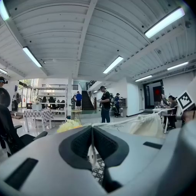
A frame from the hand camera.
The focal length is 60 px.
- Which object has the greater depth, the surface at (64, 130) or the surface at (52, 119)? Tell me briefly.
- The surface at (52, 119) sits farther back.
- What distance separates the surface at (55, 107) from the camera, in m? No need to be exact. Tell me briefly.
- The surface at (55, 107) sits about 3.1 m away.
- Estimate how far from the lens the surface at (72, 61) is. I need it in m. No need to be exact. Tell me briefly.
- It's roughly 2.0 m from the lens.
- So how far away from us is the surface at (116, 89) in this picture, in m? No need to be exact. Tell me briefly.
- Close to 4.7 m.
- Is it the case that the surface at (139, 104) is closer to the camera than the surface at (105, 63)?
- No
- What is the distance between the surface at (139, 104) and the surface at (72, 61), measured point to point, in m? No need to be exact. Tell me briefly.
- Best guess: 5.6 m.
